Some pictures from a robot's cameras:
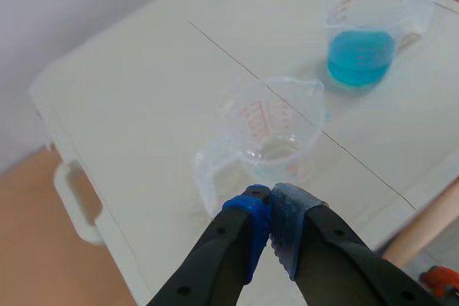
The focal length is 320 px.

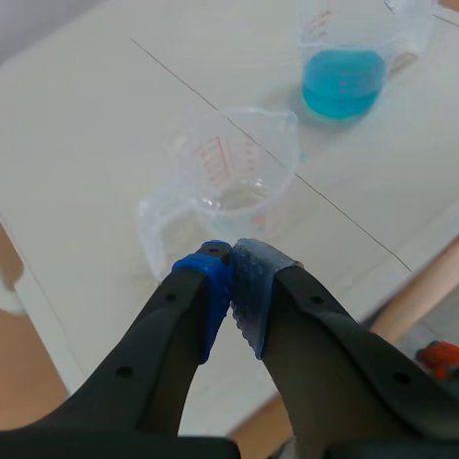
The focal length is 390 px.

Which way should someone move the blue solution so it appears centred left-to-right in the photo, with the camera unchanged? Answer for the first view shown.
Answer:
Left.
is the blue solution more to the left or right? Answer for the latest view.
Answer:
Right.
